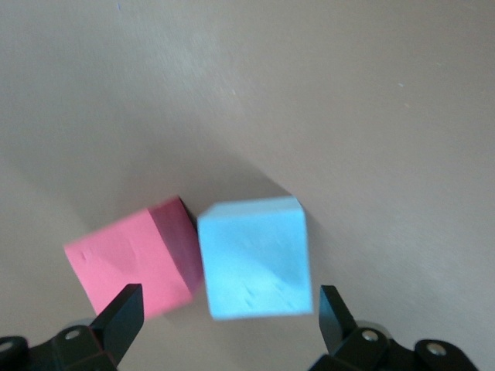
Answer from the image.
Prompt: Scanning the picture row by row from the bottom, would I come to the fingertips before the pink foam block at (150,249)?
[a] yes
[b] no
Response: [a]

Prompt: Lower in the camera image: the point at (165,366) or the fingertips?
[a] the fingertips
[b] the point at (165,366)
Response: [b]

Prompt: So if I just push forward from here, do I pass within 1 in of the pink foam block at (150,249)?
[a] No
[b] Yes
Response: [a]

